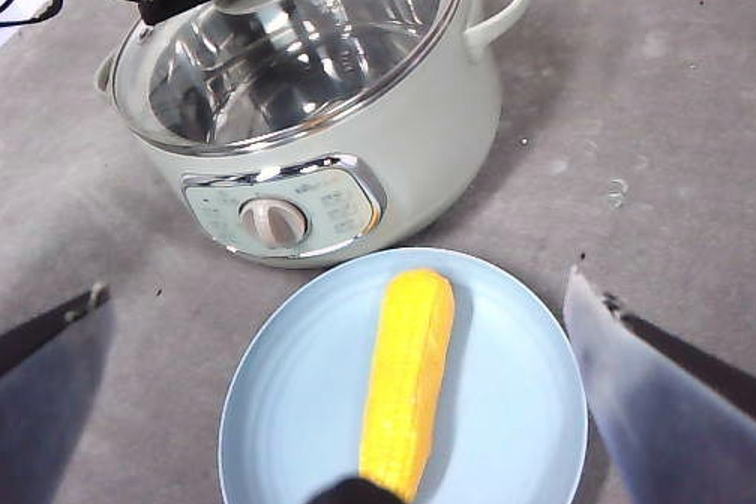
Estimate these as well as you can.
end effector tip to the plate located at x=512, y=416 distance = 10.1 in
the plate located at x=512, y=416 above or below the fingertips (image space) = below
